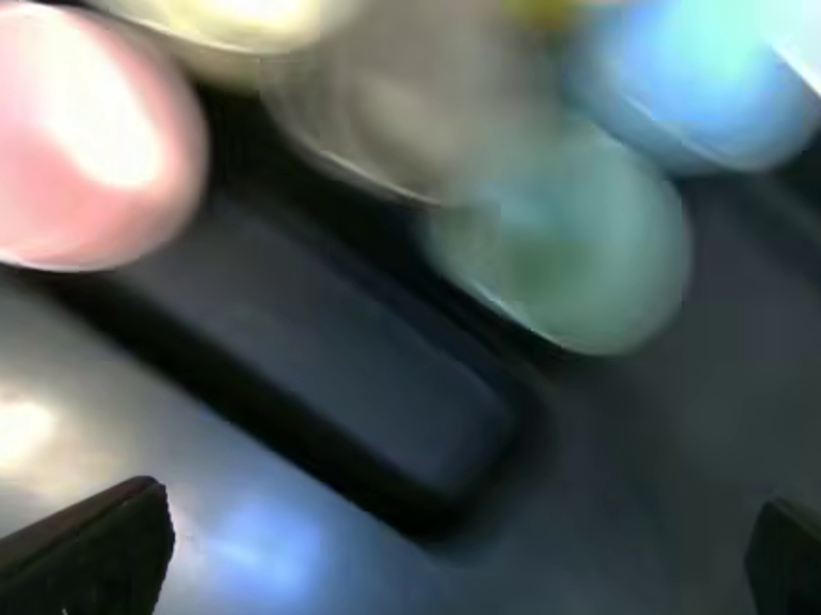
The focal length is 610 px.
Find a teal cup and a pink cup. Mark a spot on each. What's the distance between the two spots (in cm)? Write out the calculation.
Teal cup: pixel (563, 234), depth ≈ 23.4 cm
Pink cup: pixel (17, 132), depth ≈ 18.1 cm
Offset across the image ≈ 17.7 cm
Depth offset = 23.4 - 18.1 = 5.3 cm
Total distance = sqrt(offset across the image^2 + depth offset^2) = sqrt(17.7^2 + 5.3^2) = 18.5 cm
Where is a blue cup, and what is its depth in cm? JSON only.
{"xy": [695, 85], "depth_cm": 23.6}
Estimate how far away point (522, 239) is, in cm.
23.2
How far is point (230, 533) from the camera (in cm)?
28.0
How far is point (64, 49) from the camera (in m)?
0.179
